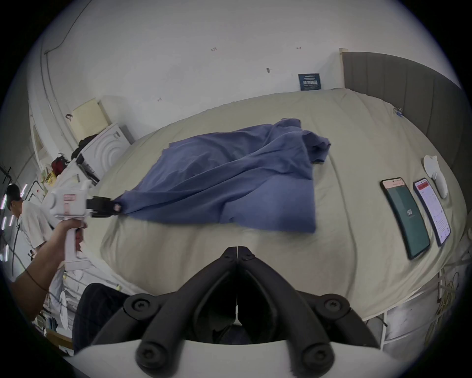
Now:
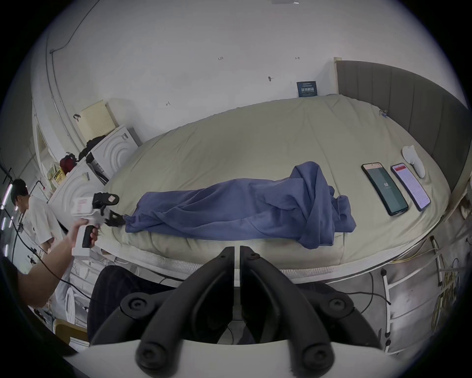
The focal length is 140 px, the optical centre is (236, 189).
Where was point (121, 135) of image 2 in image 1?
[113, 134]
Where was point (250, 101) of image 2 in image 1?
[247, 95]
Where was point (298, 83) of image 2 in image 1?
[299, 76]
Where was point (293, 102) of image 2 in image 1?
[294, 95]
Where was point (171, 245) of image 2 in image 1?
[134, 275]
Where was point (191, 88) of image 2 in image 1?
[183, 82]
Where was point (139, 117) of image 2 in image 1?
[131, 114]
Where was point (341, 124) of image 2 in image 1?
[351, 122]
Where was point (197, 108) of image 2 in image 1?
[189, 104]
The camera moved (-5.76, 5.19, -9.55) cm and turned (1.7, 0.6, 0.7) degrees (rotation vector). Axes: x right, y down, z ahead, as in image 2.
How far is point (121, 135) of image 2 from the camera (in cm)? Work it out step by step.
In image 1: (113, 134)
Lens distortion: too large to triangulate
Depth ≈ 112.6 cm
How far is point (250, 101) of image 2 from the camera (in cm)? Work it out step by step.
In image 1: (247, 95)
Lens distortion: too large to triangulate
Depth ≈ 105.6 cm
